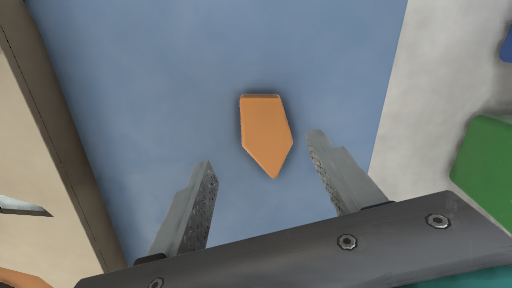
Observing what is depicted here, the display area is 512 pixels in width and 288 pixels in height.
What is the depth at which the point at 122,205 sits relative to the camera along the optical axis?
0.229m

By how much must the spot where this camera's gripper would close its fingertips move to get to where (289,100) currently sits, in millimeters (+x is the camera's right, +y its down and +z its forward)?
(25, -45, 33)

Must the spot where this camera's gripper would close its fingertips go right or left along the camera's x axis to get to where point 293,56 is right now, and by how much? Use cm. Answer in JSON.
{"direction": "right", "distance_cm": 2.5}

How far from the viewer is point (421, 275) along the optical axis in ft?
0.145

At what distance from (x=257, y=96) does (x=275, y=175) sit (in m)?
0.070

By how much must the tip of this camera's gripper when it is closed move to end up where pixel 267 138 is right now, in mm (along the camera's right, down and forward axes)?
(7, -14, 32)

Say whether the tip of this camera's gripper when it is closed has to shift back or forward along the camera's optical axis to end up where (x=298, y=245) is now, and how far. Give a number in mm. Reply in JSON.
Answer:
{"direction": "back", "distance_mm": 95}

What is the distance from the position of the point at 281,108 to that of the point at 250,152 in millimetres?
44

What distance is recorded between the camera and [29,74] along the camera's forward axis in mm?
154

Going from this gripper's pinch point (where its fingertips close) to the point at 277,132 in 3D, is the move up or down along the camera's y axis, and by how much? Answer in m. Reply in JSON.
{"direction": "up", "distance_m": 0.019}

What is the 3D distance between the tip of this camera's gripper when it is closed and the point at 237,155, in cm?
5.8

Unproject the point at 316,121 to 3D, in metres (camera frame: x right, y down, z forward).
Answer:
(0.051, -0.019, 0.194)

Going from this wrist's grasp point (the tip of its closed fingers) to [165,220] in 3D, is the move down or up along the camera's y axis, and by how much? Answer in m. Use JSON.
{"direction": "down", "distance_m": 0.026}

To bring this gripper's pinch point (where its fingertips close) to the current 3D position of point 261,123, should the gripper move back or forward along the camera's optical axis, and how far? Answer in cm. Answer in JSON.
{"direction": "forward", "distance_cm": 2.6}

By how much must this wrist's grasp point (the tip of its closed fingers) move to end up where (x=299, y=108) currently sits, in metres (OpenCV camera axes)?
(0.033, -0.039, 0.036)

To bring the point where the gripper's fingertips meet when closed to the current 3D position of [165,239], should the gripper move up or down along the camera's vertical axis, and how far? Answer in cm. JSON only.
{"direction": "down", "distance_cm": 2.9}

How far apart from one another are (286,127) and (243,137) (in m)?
0.035

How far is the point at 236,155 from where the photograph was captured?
207mm

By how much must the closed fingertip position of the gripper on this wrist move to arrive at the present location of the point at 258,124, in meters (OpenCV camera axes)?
(-0.001, -0.025, 0.027)

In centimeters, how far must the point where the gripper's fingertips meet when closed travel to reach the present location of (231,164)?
6.4
